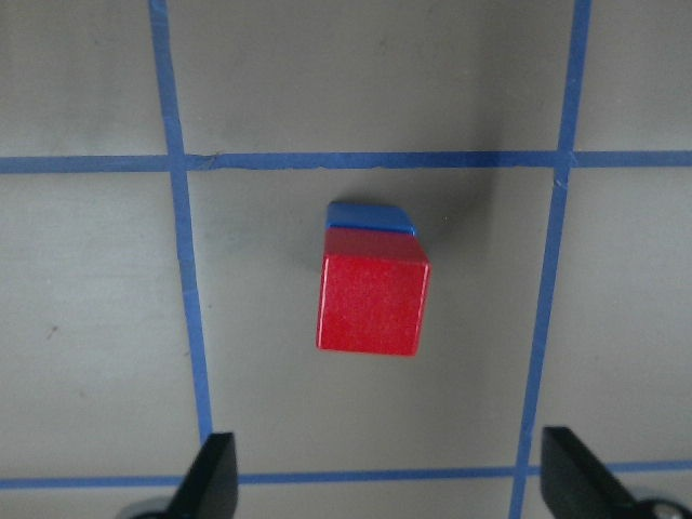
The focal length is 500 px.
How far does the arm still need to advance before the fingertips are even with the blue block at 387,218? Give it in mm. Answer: 133 millimetres from the fingertips.
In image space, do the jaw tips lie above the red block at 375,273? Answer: Nope.
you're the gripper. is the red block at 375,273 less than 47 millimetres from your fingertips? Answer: nope
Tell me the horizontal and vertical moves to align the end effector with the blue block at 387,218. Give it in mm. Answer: Roughly 10 millimetres right and 70 millimetres up.
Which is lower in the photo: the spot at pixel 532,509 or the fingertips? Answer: The spot at pixel 532,509 is lower in the photo.
